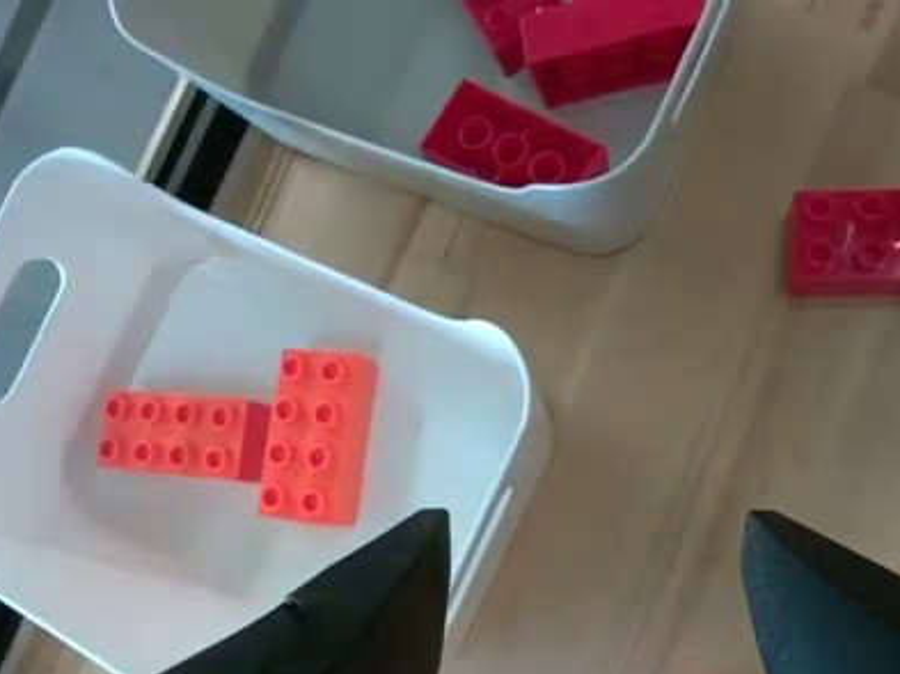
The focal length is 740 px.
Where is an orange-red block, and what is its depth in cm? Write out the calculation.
Location: (319, 427)
Opposite edges: (306, 522), (330, 352)
Span in pixels = √((330 − 306)² + (522 − 352)²) = 172 px
True span ≈ 6.1 cm
Distance from the camera = focal length × true span ÷ span in pixels = 740 × 6.1 ÷ 172 = 26.2 cm
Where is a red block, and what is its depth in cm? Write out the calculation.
Location: (885, 241)
Opposite edges: (894, 191), (894, 294)
Span in pixels = 294 − 191 = 103 px
True span ≈ 3.3 cm
Distance from the camera = focal length × true span ÷ span in pixels = 740 × 3.3 ÷ 103 = 23.7 cm
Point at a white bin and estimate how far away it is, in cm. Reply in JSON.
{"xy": [140, 562], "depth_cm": 29.6}
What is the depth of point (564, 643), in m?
0.267
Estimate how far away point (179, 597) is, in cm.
28.9
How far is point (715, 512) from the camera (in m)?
0.261
